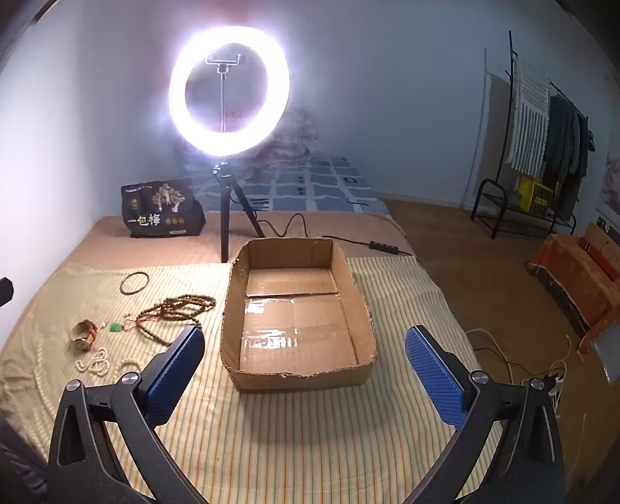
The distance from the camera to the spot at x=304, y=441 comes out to 0.20 metres.
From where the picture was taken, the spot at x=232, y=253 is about 0.51 metres away.
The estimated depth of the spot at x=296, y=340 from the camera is 0.32 metres.
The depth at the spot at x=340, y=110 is 1.41 metres.
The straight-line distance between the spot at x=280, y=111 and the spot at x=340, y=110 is 1.35 metres.
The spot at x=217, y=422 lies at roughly 0.21 metres from the camera.
